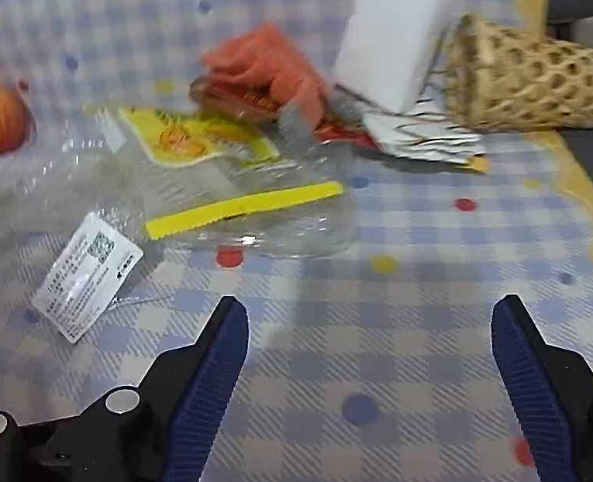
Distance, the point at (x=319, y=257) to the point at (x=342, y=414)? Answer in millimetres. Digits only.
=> 95
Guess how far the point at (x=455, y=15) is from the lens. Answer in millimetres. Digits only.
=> 353
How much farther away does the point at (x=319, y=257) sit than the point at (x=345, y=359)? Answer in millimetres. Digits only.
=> 50
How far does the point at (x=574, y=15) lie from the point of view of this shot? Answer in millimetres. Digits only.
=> 336
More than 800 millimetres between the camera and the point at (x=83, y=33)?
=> Nope.
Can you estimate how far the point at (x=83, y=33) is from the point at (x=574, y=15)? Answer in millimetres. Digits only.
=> 436
